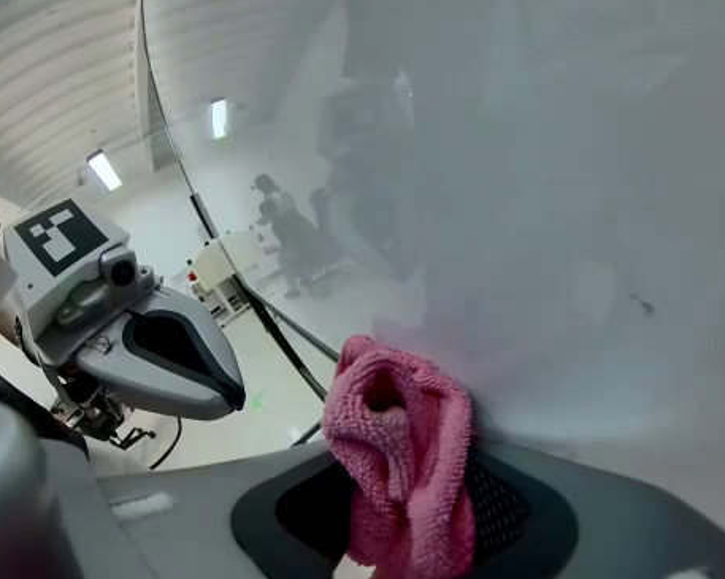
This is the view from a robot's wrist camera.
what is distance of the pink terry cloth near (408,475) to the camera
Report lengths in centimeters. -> 7.2 cm
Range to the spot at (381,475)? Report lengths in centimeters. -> 7.4 cm
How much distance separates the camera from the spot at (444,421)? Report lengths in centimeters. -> 8.2 cm
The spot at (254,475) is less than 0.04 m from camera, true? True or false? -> false
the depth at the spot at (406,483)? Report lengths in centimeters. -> 7.1 cm
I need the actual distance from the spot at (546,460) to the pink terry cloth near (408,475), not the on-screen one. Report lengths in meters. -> 0.051 m
